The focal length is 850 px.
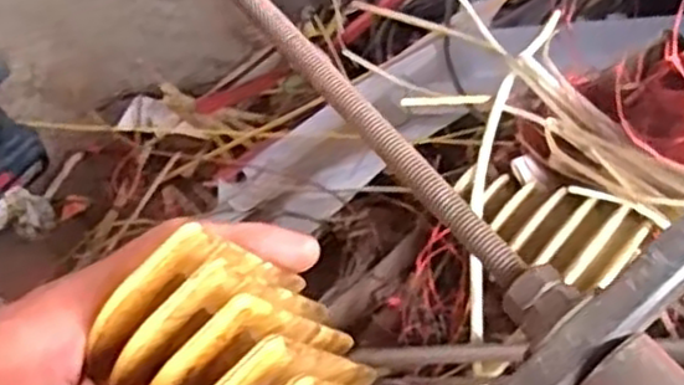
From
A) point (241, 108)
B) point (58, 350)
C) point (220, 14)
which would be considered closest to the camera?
point (58, 350)

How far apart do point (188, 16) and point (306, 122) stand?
45.0 centimetres

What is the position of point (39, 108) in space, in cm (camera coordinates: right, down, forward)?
(-49.1, -13.7, 139.3)

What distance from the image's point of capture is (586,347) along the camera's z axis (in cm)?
22.2

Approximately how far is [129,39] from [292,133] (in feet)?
1.42

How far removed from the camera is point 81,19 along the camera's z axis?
1519mm

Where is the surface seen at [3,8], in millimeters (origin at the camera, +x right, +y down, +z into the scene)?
(-584, -319, 1469)

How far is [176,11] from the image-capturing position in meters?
1.53

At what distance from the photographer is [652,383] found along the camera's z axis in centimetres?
21.0

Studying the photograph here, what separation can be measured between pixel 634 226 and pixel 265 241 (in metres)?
0.35

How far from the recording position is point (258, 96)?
1361 millimetres

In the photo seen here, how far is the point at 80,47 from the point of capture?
4.888ft

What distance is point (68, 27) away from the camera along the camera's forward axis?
4.922 feet

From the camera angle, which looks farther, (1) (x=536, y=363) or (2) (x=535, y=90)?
(2) (x=535, y=90)

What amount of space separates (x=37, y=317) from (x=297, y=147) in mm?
995

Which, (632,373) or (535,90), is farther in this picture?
(535,90)

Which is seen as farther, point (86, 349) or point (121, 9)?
point (121, 9)

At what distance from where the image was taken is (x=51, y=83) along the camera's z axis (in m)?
1.36

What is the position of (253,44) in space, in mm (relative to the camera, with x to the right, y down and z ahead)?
(-149, -252, 1431)

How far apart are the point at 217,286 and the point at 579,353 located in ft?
0.32

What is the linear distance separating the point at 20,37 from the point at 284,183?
1.952ft

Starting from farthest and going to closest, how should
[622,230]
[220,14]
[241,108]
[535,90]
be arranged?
1. [220,14]
2. [241,108]
3. [535,90]
4. [622,230]

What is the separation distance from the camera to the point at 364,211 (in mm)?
1139
